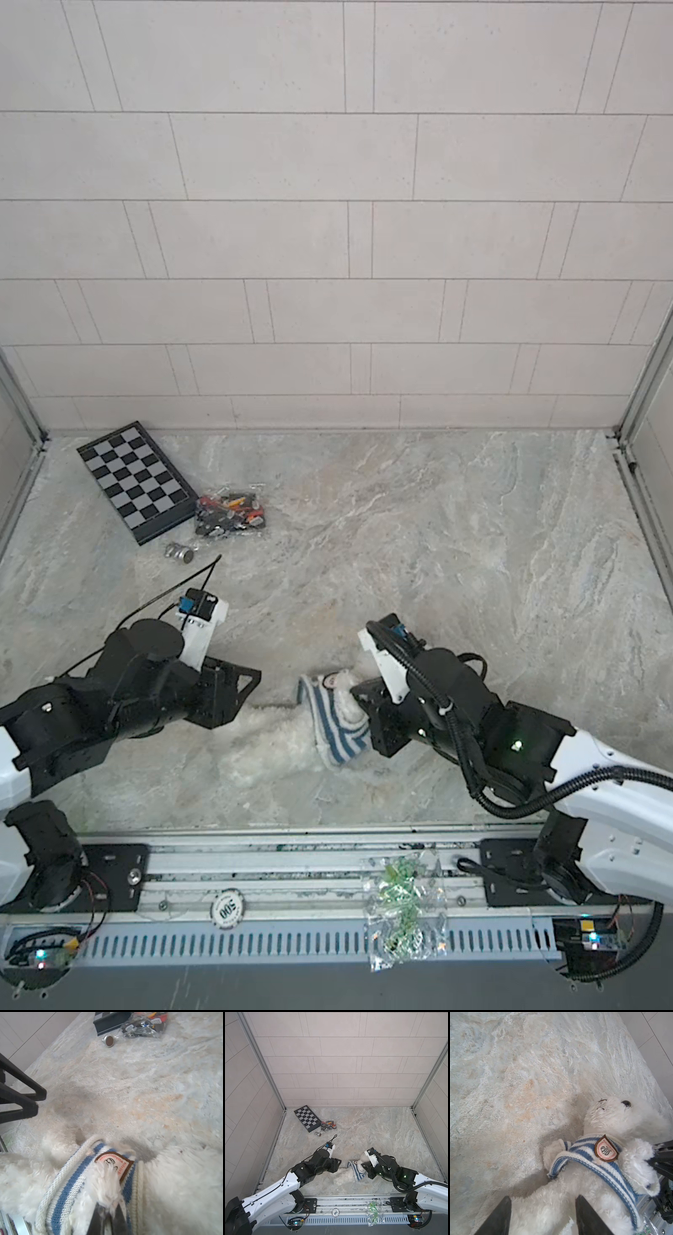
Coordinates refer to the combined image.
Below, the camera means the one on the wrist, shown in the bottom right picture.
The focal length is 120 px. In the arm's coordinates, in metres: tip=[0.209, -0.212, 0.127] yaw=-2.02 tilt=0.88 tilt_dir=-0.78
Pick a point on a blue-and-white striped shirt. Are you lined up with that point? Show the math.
Blue-and-white striped shirt: at (602, 1166)
Going straight down, the gripper lands at: (514, 1191)
Offset right in the picture ~ 0.084 m
Offset up in the picture ~ 0.028 m
Picture right, in the arm's axes = (cos(yaw), sin(yaw)) = (cos(-2.02), sin(-2.02)) = (-0.434, -0.901)
Picture up, in the arm's axes = (-sin(yaw), cos(yaw)) = (0.901, -0.434)
Move = offset right * picture right + offset up * picture up = 0.084 * (-0.434, -0.901) + 0.028 * (0.901, -0.434) = (-0.011, -0.088) m
Goal = tip + move = (0.209, -0.212) + (-0.011, -0.088) = (0.198, -0.300) m
Length of the move = sqrt((-0.011)**2 + (-0.088)**2) = 0.089 m
Lined up (within 0.02 m)? 0.089 >= 0.02, so no
